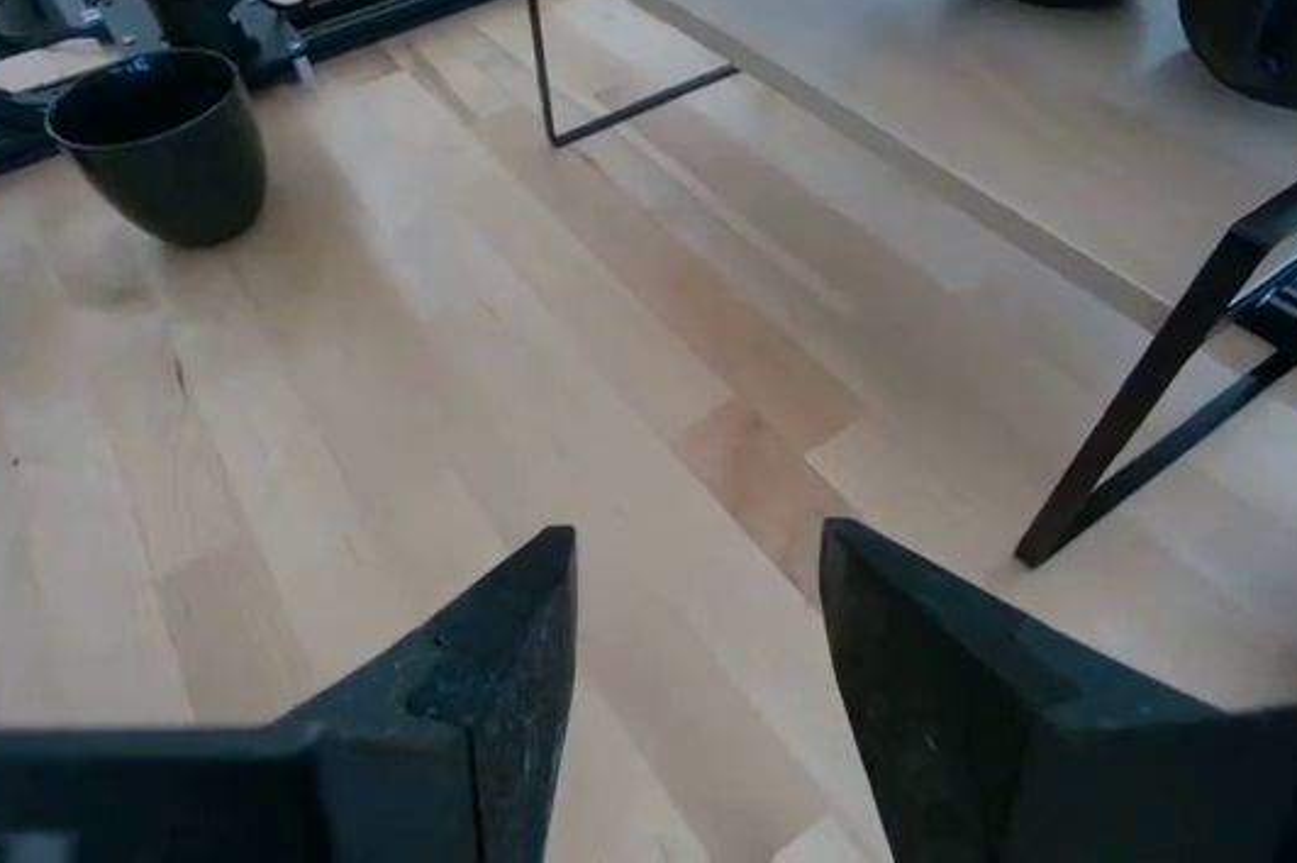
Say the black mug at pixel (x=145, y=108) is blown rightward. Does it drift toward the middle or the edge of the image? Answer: The middle.
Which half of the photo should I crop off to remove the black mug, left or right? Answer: Left.
